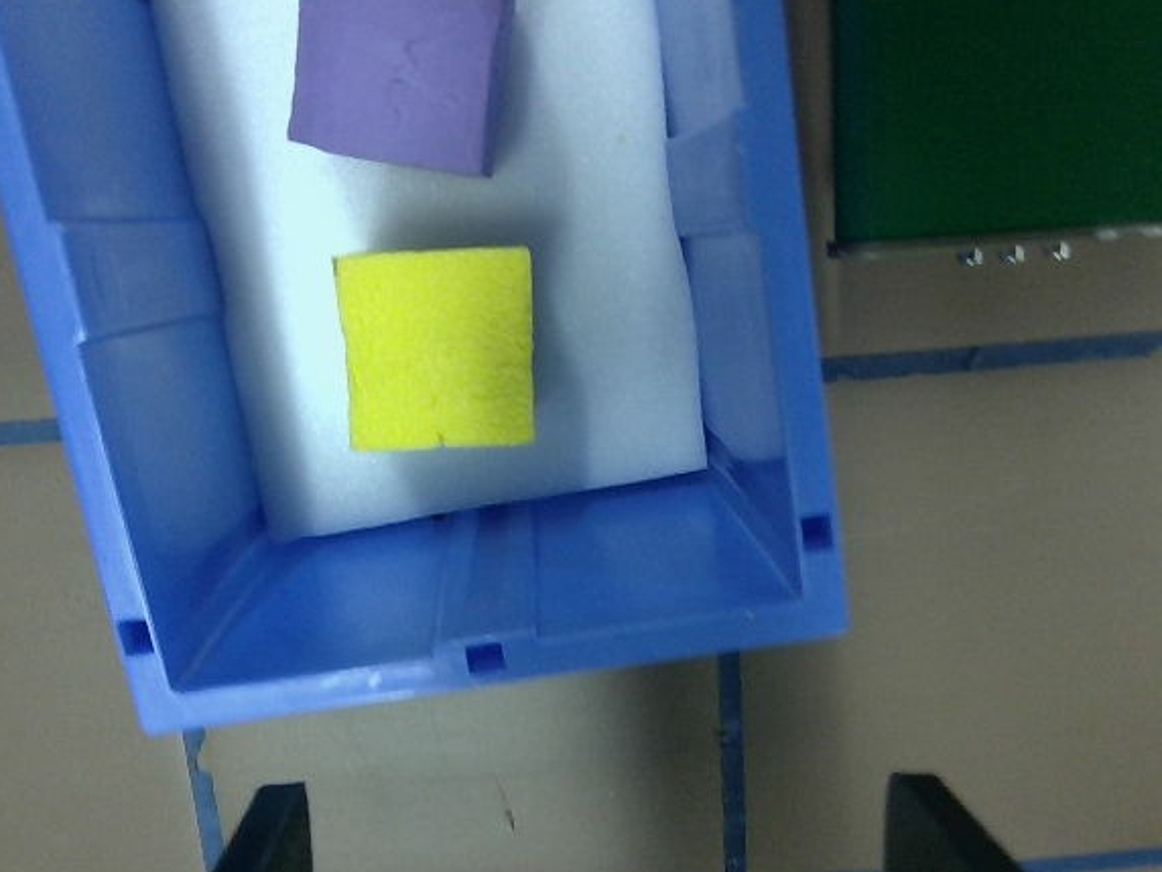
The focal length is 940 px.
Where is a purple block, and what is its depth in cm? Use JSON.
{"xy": [401, 68], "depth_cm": 30.0}
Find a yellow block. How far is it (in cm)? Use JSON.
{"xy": [437, 348], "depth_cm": 30.5}
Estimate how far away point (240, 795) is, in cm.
44.6
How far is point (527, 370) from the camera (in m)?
0.31
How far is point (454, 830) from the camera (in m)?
0.45
